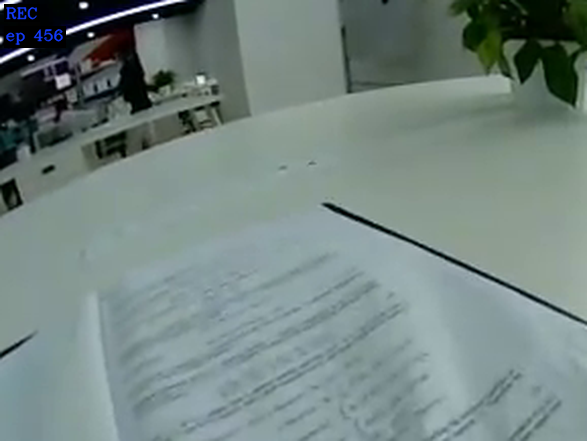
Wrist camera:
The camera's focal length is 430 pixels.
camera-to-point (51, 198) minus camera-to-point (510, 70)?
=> ~0.170 m
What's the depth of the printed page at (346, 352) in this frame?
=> ~0.169 m
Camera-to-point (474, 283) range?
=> ~0.192 m
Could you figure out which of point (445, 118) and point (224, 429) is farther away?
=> point (445, 118)
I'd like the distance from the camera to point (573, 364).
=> ~0.125 m
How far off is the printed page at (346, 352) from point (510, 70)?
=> ~0.619 m
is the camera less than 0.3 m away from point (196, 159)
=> nope
